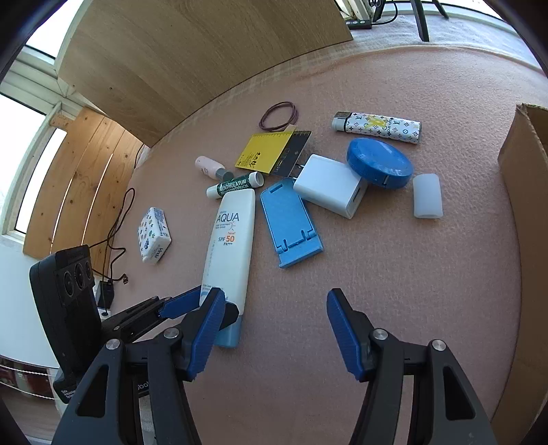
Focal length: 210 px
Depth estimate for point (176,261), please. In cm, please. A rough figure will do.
25cm
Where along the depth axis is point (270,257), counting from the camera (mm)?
179mm
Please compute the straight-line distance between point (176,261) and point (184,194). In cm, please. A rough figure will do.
10cm
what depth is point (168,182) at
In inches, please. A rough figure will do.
13in
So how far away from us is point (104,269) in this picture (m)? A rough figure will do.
0.42m
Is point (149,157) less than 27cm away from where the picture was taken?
no
